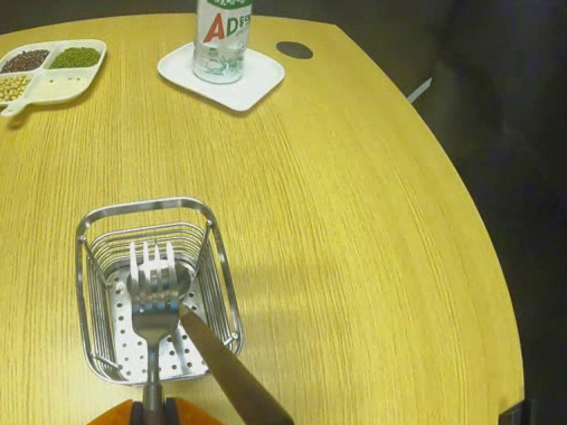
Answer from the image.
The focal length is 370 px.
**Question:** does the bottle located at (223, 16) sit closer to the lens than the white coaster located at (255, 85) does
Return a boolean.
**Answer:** true

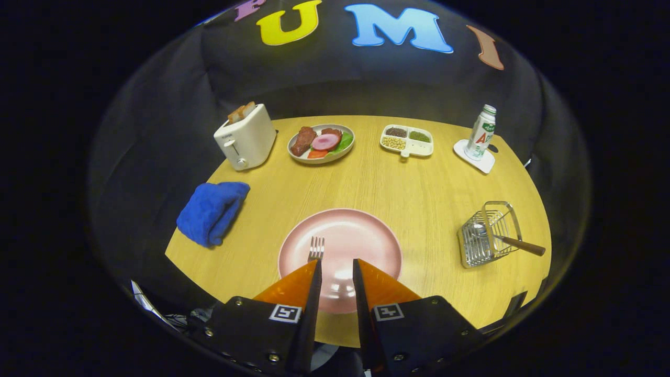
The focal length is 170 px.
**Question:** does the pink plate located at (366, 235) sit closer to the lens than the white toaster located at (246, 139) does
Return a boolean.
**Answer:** true

